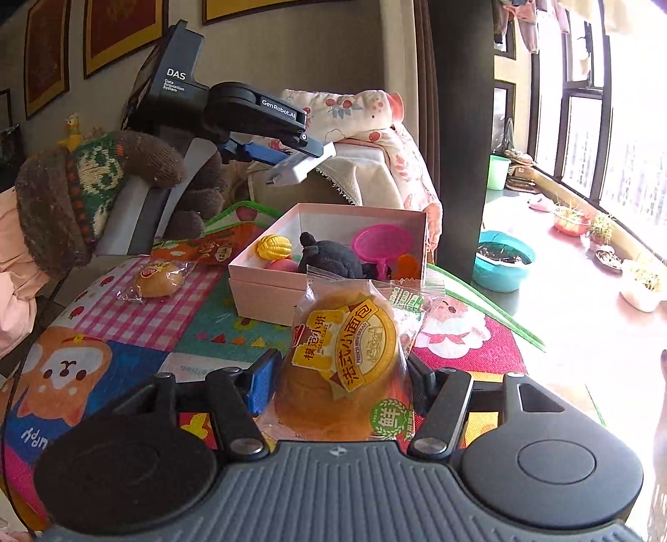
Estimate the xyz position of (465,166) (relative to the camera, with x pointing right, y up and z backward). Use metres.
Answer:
(0.427, 0.385, -0.931)

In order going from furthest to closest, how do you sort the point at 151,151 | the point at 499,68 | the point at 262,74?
the point at 499,68 → the point at 262,74 → the point at 151,151

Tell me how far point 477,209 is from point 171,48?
1.081 meters

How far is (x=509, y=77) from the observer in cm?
248.2

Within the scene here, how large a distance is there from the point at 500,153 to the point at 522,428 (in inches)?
138.13

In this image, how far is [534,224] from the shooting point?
75.33 inches

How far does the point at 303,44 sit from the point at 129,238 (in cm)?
127.7

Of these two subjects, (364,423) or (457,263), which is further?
(457,263)

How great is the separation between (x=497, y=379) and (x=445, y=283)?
16.5cm

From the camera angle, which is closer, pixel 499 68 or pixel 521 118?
pixel 499 68

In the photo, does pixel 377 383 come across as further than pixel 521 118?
No

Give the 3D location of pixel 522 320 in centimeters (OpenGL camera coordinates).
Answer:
(75.8, -16.1, -111.0)

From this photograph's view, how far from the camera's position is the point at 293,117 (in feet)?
0.739

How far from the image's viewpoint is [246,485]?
44mm

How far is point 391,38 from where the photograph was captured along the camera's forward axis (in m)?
0.626

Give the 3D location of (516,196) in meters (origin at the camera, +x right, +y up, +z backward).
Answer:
(1.656, 0.790, -2.465)

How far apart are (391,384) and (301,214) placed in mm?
392

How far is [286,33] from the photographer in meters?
0.997

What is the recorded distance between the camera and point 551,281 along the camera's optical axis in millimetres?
1321

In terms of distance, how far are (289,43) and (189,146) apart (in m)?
1.216

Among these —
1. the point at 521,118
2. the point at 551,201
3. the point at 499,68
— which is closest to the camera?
the point at 551,201

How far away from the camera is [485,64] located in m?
0.748

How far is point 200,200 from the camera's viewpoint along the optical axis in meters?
0.209
